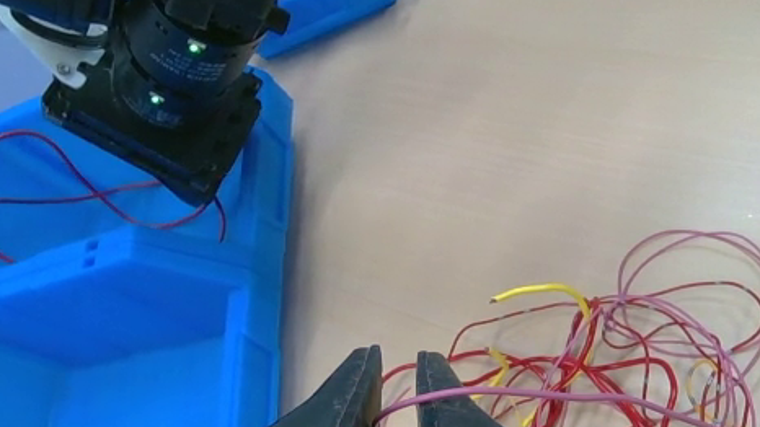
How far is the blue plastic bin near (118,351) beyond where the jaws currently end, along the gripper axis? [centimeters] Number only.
17.2
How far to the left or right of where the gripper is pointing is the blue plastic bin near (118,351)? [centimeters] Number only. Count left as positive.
+21.2
